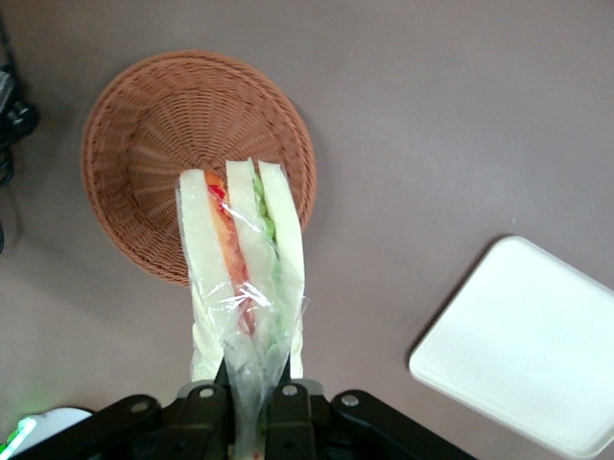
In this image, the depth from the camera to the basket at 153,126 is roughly 48 centimeters.
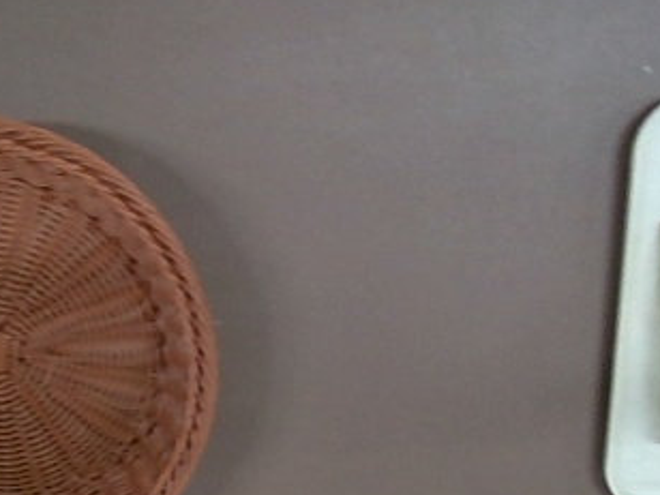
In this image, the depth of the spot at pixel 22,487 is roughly 52 centimeters.
